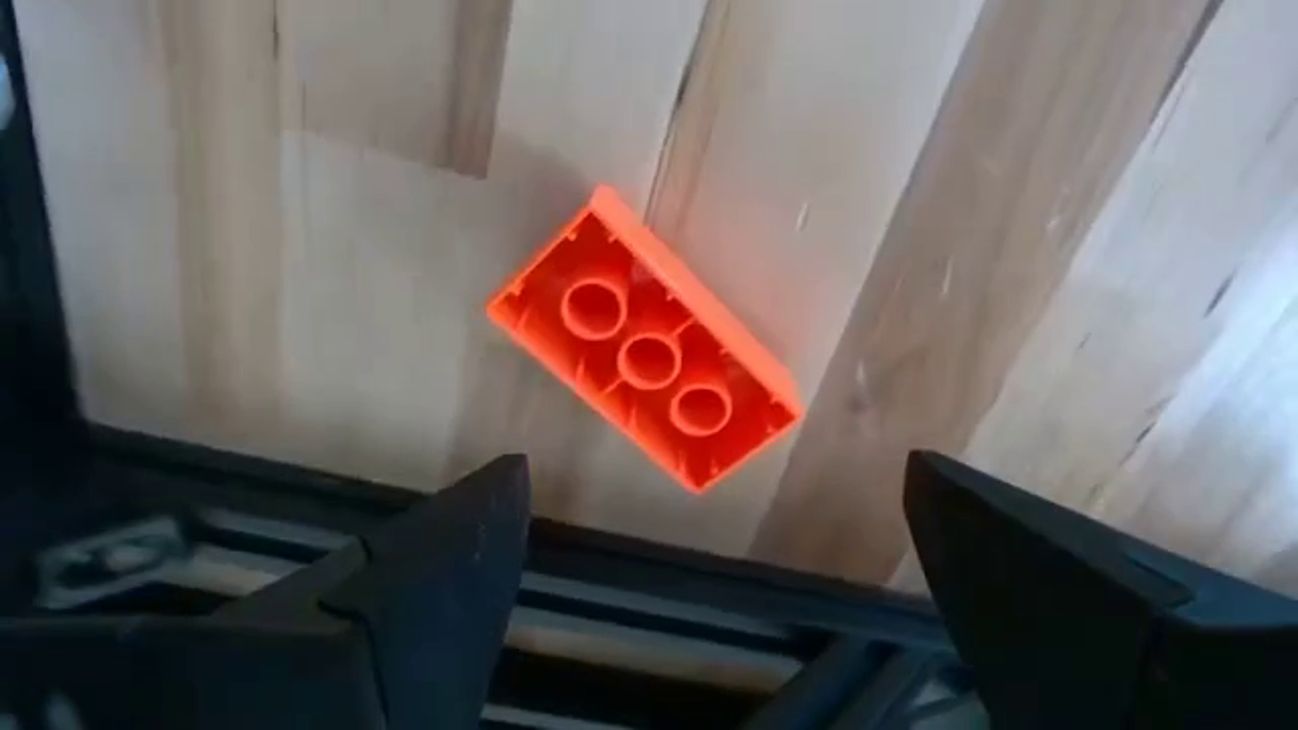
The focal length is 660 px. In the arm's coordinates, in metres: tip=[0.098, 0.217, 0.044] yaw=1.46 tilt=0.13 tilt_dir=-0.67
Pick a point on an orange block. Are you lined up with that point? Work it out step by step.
Orange block: at (605, 307)
Going straight down, the gripper lands at: (720, 379)
Error right in the picture ≈ -0.024 m
Error up in the picture ≈ 0.016 m
Picture right, in the arm's axes = (cos(yaw), sin(yaw)) = (cos(1.46), sin(1.46)) = (0.111, 0.994)
Picture up, in the arm's axes = (-sin(yaw), cos(yaw)) = (-0.994, 0.111)
Move = error right × picture right + error up × picture up = -0.024 × (0.111, 0.994) + 0.016 × (-0.994, 0.111) = (-0.019, -0.022) m
Goal = tip + move = (0.098, 0.217) + (-0.019, -0.022) = (0.079, 0.195) m
Length of the move = √((-0.019)² + (-0.022)²) = 0.029 m
Lined up (within 0.02 m)? 0.029 ≥ 0.02, so no
